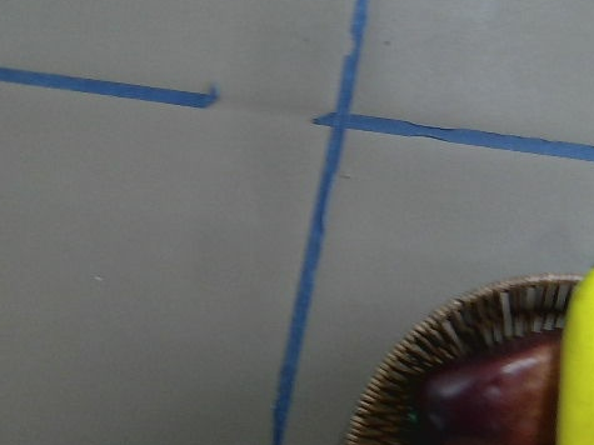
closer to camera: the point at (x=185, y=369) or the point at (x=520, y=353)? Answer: Of the point at (x=185, y=369) and the point at (x=520, y=353), the one in front from the camera's view is the point at (x=520, y=353).
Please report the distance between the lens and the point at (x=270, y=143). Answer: Along the camera's viewing axis, the point at (x=270, y=143) is 15.4 in out.
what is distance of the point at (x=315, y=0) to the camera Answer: The range from the camera to the point at (x=315, y=0) is 16.0 in.
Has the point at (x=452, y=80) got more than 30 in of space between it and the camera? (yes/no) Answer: No
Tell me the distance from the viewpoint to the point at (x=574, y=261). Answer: Judging by eye, the point at (x=574, y=261) is 13.8 in from the camera.
